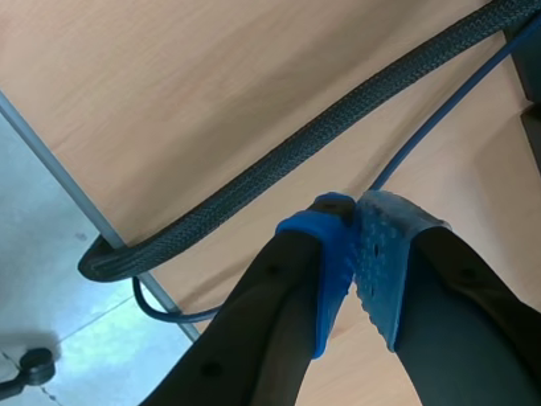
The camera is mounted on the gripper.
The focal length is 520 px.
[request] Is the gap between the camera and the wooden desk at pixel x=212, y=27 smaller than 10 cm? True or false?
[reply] False
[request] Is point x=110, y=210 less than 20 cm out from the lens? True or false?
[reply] False
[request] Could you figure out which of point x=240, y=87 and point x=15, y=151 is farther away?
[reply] point x=15, y=151
